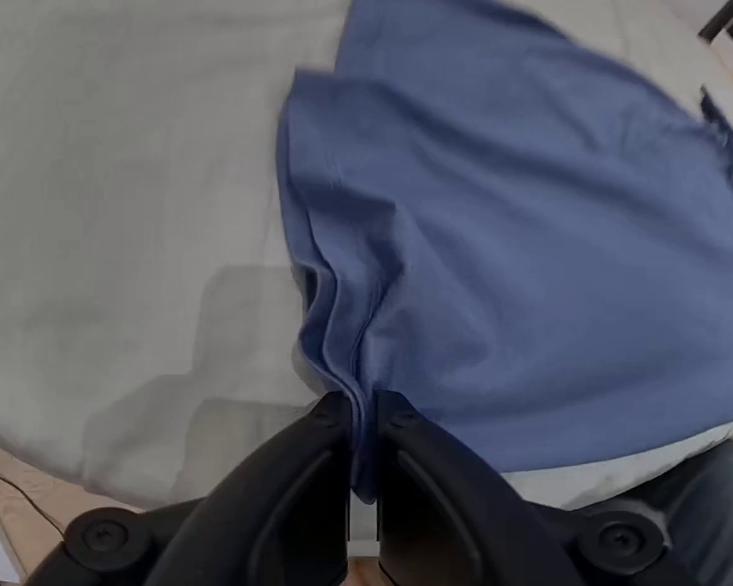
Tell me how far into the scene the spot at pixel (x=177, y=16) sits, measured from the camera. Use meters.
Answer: 0.157 m
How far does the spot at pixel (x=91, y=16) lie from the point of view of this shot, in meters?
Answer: 0.144 m
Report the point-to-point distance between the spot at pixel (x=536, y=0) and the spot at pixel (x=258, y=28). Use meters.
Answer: 0.302 m
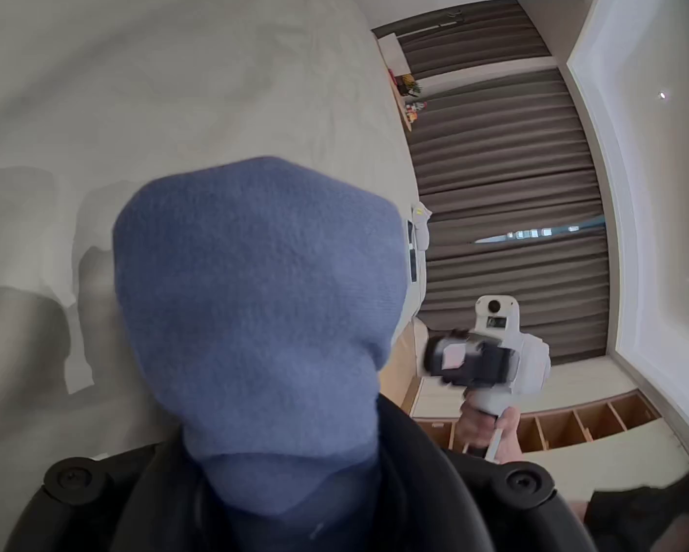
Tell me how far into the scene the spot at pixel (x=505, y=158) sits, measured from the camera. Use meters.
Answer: 2.511 m
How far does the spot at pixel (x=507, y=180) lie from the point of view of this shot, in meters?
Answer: 2.549 m
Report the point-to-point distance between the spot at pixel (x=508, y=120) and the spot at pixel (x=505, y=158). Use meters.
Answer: 0.461 m
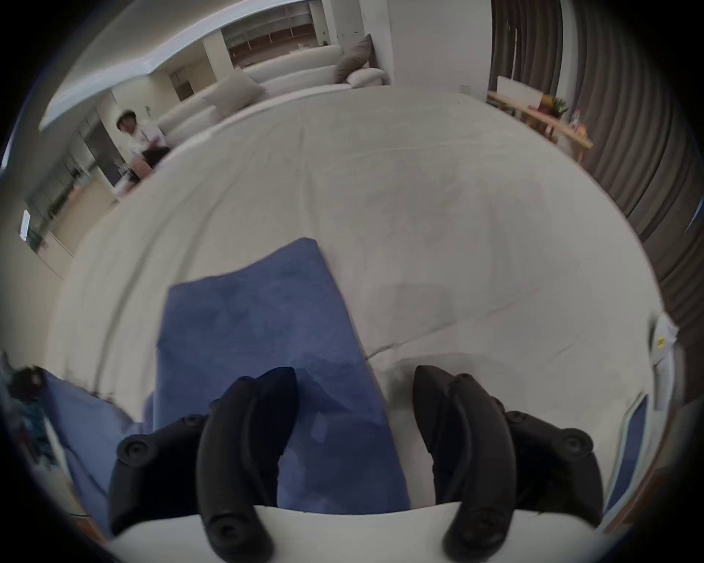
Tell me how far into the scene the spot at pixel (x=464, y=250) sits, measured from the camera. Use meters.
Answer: 0.134 m
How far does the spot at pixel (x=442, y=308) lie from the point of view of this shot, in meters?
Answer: 0.118 m
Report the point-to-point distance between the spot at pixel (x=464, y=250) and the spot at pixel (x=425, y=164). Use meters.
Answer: 0.113 m
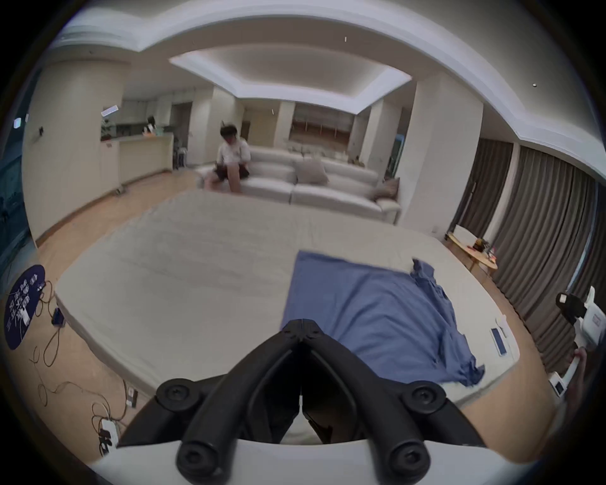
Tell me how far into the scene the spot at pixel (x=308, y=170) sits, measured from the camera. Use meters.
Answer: 2.297 m
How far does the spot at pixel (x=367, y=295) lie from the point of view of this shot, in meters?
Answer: 0.538 m
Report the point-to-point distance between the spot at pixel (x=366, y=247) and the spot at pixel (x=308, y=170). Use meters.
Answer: 1.792 m
